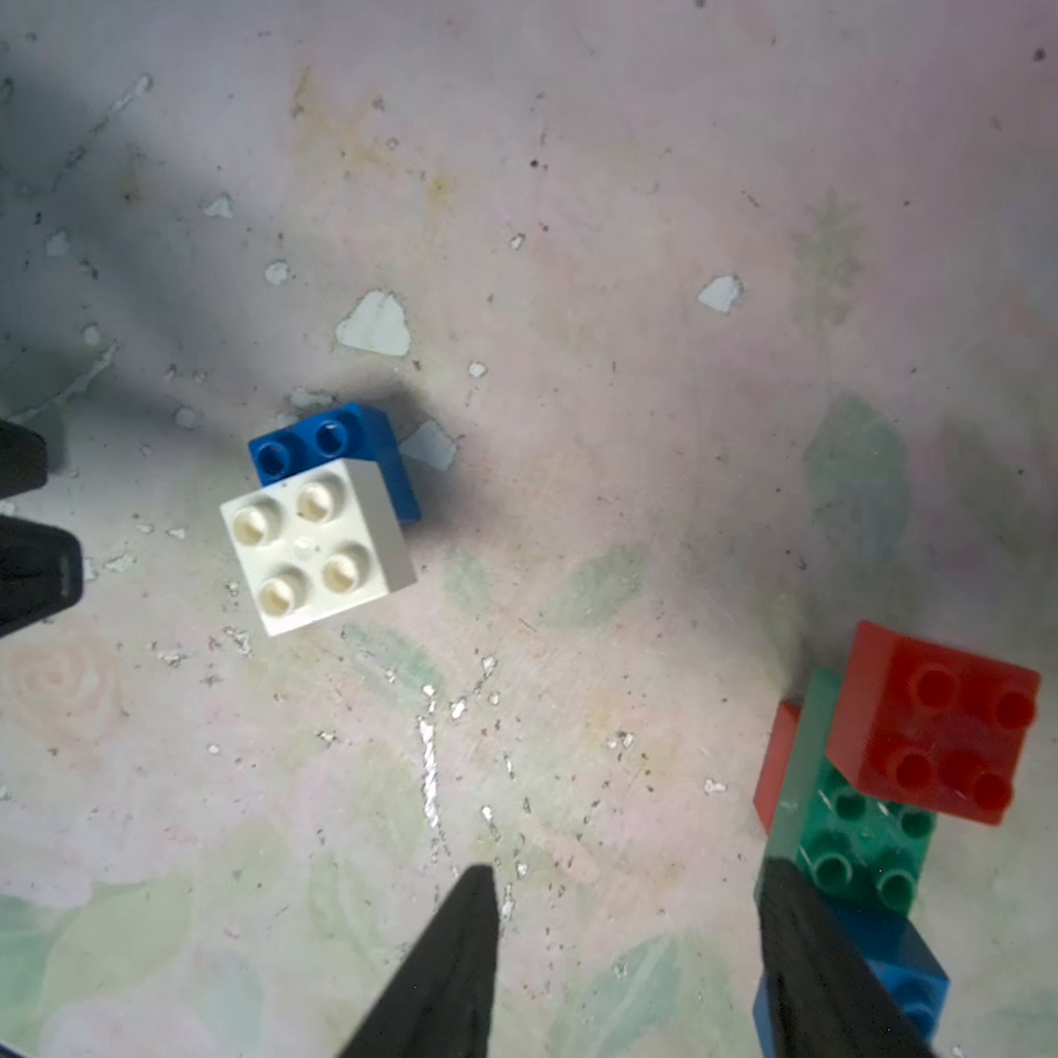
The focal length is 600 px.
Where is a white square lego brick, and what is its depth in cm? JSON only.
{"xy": [316, 531], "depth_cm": 14.7}
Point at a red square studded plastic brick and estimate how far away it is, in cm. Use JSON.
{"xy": [933, 711], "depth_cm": 11.9}
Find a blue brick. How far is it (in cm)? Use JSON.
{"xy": [351, 431], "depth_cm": 16.0}
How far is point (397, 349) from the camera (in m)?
0.176
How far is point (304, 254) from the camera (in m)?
0.175
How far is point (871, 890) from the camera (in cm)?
14.3
